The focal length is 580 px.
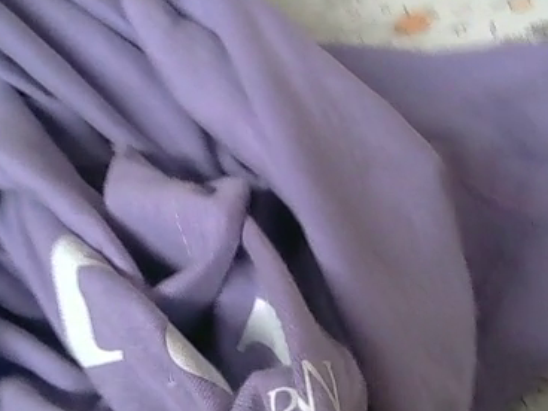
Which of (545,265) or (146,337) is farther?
(545,265)

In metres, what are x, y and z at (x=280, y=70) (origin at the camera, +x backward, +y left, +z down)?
(-0.149, -0.002, -0.034)

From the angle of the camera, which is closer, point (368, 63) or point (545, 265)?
point (545, 265)

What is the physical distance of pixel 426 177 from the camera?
0.146 metres

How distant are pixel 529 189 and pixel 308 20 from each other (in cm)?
16.3

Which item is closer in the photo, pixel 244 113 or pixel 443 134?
pixel 244 113

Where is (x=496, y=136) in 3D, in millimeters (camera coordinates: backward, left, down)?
(-217, -84, -26)

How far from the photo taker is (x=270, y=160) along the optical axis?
135 millimetres

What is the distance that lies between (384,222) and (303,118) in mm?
32

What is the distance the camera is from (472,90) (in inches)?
9.20

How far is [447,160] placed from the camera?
0.716 ft

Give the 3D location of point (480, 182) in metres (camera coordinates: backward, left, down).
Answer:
(-0.210, -0.076, -0.008)

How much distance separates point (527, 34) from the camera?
251mm

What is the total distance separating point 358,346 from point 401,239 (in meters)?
0.032

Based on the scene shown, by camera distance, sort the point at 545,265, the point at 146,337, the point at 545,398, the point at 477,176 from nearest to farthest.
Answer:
the point at 146,337
the point at 545,398
the point at 545,265
the point at 477,176

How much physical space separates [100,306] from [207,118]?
2.20 inches

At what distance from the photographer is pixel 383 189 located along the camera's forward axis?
140 mm

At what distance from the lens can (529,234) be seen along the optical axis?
0.638 ft

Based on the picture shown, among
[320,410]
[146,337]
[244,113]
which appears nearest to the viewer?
[320,410]

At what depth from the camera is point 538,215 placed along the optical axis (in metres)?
0.197

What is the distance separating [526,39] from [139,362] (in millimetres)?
219

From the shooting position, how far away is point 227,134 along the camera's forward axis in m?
0.146

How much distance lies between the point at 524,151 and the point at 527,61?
44 mm
